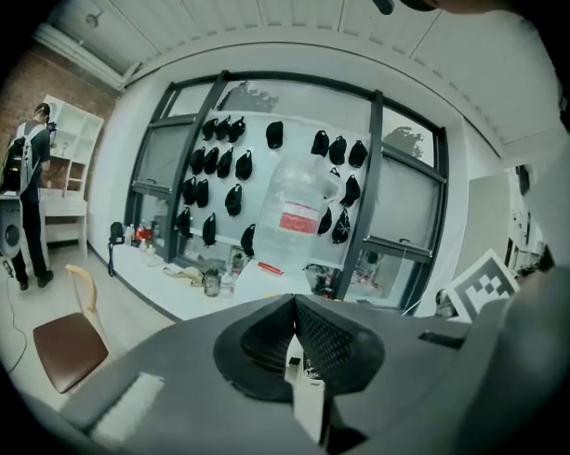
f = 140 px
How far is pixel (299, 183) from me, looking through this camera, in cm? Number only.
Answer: 50.0
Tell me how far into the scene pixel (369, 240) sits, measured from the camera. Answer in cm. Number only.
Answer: 102.8
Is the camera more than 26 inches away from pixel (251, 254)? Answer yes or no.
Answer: yes
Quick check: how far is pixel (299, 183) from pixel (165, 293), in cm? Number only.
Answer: 131.6
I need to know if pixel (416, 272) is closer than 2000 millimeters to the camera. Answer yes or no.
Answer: yes
